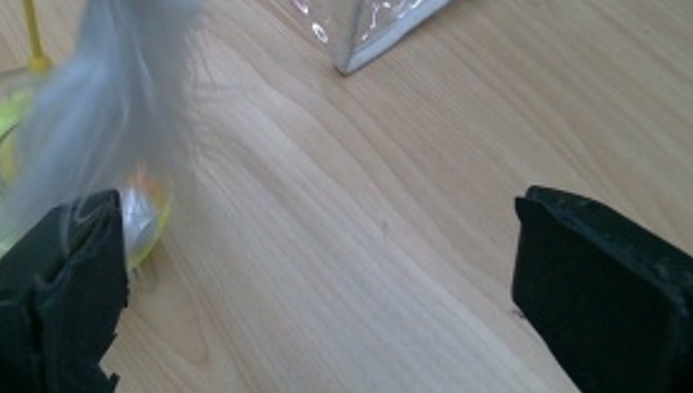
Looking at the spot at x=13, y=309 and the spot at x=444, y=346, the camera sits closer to the spot at x=13, y=309.
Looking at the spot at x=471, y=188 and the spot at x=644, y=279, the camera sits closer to the spot at x=644, y=279.
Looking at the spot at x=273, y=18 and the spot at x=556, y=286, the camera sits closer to the spot at x=556, y=286.
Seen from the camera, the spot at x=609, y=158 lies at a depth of 0.318 m.
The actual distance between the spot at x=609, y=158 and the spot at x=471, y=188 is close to 0.089 m.
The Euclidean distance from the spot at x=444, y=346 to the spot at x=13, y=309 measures 0.204 m.
